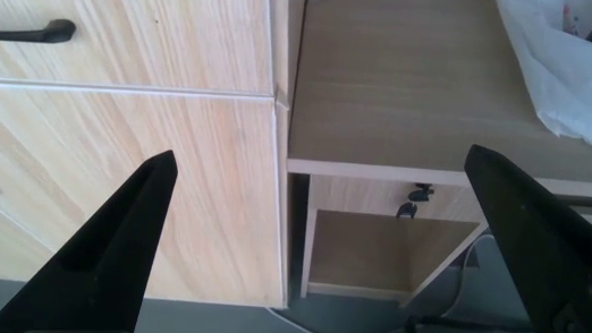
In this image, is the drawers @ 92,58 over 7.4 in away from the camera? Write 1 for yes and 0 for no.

1

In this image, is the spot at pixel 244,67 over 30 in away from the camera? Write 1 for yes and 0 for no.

0

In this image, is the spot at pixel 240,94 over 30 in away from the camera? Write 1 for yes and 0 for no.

0

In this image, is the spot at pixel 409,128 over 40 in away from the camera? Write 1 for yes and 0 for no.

0

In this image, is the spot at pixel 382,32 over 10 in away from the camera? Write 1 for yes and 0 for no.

1

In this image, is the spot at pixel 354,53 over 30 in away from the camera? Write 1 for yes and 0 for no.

0

